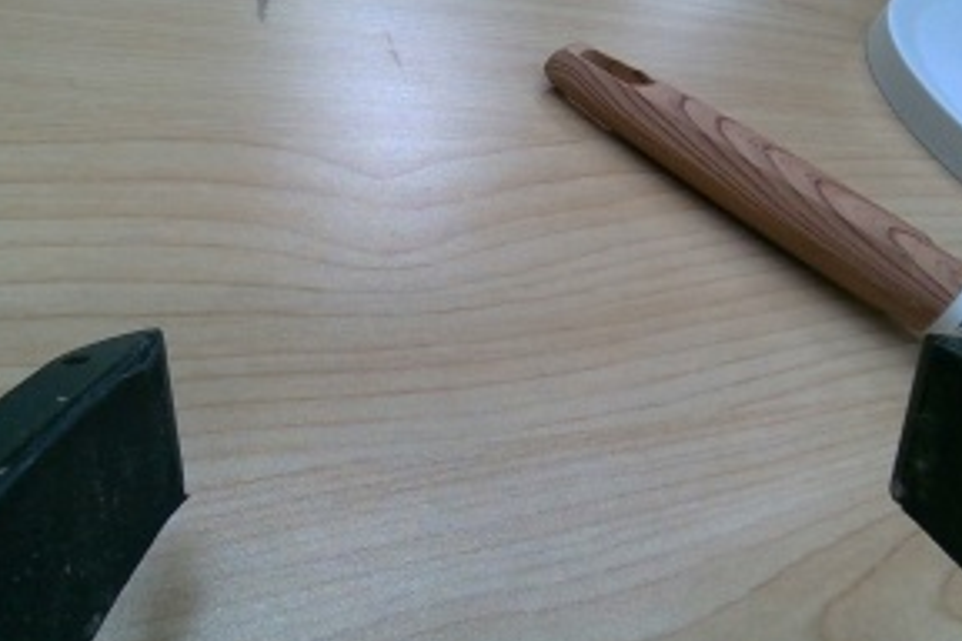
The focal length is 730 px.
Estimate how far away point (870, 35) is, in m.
0.278
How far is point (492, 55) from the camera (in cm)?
21.4
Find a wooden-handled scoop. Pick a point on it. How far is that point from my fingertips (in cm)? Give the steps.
Where the fingertips would meet: pixel (526, 356), depth: about 11.2 cm
Wooden-handled scoop: pixel (793, 201), depth: about 17.4 cm
Ahead = object depth - fingertip depth = 17.4 - 11.2 = 6.2 cm
Right of the fingertips: about 7.0 cm
Down from the fingertips: about -3.6 cm
Total distance = sqrt(ahead^2 + right^2 + down^2) = sqrt(6.2^2 + 7.0^2 + (-3.6)^2) = 10.0 cm
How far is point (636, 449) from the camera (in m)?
0.138
